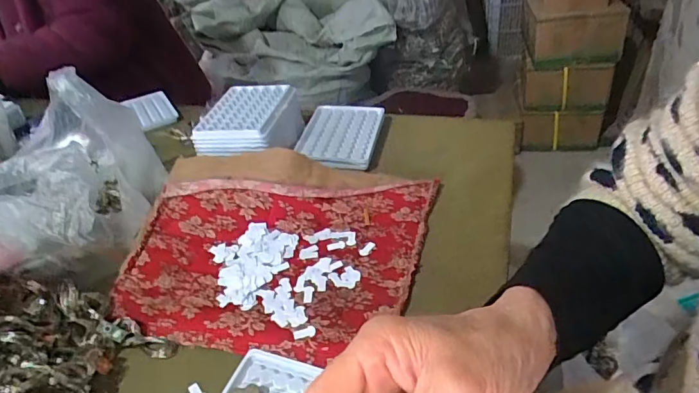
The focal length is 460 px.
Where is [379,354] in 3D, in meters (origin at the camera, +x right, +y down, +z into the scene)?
(0.013, 0.071, 0.207)

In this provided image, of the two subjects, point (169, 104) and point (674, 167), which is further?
point (169, 104)

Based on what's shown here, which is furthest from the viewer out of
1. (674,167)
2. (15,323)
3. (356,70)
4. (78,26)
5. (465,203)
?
(356,70)

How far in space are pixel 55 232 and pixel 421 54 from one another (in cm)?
150.9

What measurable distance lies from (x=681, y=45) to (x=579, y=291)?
123.4 cm

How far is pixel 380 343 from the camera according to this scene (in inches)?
8.27

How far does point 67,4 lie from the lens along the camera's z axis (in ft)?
3.125

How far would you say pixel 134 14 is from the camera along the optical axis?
102.5 centimetres

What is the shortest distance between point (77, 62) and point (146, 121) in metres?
0.451

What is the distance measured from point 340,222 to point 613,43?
63.80 inches

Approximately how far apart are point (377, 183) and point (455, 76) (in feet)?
4.838

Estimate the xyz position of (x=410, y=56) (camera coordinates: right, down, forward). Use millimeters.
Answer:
(225, -518, 1700)

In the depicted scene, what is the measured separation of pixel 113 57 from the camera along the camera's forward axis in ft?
3.557

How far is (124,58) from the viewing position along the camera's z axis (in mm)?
1098

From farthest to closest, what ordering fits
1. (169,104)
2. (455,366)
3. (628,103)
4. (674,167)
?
(628,103) → (169,104) → (674,167) → (455,366)

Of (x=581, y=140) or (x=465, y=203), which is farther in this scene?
(x=581, y=140)

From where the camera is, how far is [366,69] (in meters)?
1.674

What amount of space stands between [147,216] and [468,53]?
1.727 m

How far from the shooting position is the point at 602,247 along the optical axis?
0.333 metres

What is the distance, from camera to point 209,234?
0.457m

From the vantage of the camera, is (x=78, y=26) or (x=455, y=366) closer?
(x=455, y=366)

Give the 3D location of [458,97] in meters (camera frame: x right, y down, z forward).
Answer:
(0.299, -0.273, 1.261)

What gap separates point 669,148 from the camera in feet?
0.947
